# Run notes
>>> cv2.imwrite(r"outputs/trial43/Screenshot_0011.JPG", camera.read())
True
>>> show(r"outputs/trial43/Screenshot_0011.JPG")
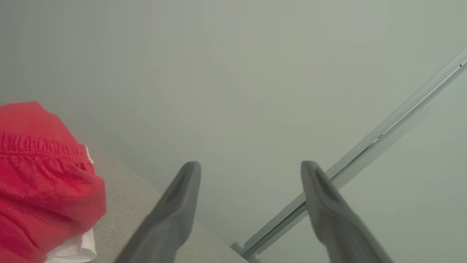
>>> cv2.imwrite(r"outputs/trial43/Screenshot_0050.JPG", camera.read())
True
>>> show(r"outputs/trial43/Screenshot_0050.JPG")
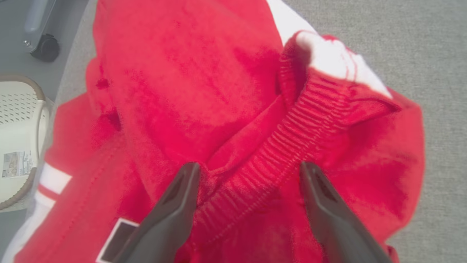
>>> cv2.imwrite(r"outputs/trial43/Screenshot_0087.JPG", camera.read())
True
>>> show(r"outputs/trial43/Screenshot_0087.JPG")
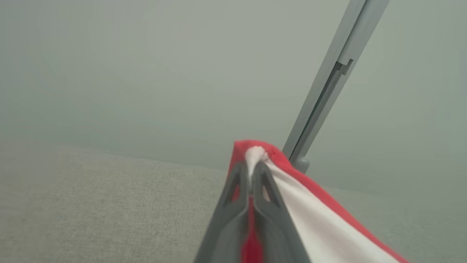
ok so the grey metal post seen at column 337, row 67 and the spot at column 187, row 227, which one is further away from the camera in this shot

grey metal post seen at column 337, row 67

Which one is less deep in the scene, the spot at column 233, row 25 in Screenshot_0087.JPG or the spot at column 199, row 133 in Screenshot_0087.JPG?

spot at column 233, row 25 in Screenshot_0087.JPG

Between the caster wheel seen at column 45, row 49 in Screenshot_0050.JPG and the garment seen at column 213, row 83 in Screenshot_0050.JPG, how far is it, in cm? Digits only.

67.4

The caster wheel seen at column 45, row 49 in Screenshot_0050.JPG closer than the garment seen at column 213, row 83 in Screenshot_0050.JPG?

No.

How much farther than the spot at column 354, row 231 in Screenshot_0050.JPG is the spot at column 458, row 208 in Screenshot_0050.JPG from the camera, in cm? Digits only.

7.5

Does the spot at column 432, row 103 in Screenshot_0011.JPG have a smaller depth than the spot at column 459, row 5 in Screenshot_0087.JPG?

No.

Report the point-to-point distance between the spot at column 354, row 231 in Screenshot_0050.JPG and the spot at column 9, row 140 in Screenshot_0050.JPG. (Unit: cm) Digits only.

70.9

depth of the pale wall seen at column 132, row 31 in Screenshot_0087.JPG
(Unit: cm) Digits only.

44.3

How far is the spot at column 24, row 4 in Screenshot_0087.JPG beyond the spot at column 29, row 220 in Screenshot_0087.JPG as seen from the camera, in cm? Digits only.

21.2

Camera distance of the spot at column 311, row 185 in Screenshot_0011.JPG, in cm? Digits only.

8.7

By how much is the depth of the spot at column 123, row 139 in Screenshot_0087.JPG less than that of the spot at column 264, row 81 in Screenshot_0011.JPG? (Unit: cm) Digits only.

9.9

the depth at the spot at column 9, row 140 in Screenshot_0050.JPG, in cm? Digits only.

56.1

